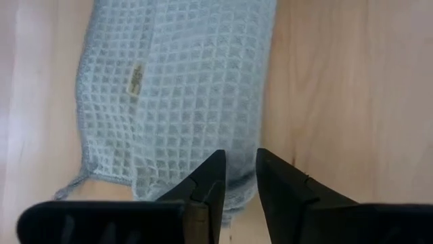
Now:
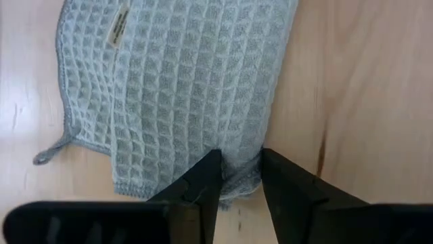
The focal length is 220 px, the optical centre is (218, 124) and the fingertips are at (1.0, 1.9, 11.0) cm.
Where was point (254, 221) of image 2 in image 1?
[242, 232]
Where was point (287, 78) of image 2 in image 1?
[265, 118]
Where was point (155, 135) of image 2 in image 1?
[165, 160]
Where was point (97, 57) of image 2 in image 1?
[113, 101]
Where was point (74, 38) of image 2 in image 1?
[92, 86]
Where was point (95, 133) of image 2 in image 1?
[112, 166]
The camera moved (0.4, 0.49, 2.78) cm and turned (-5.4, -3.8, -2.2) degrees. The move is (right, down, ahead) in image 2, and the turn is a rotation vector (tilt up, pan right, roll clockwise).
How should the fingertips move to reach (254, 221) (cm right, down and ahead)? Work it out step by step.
Match in image 1: (242, 232)
Lens distortion: small
Corrected for the turn = (242, 232) rotated by (5.4, 3.8, 2.2) degrees = (252, 209)
Parallax in y = 209 - 221 = -12 px
Pixels from centre = 209 - 124 = 85 px
Depth = (focal length · move down - pixels from centre · move ahead) / parallax = (220 · 0.49 - 85 · 2.78) / (-12) = (107.8 - 236.3) / (-12) = -128.5 / (-12) = 10.7 cm
Right of the camera = (x - centre x) · depth / focal length = (254 - 218) · 10.7 / 220 = 1.8 cm
Down from the camera = (y - centre y) · depth / focal length = (221 - 124) · 10.7 / 220 = 4.7 cm
Offset = (right, down, depth) - fingertips = (1.8, 4.7, 10.7) - (1.0, 1.9, 11.0) = (0.8, 2.8, -0.3) cm
If I closed now, would that point be between the fingertips? no
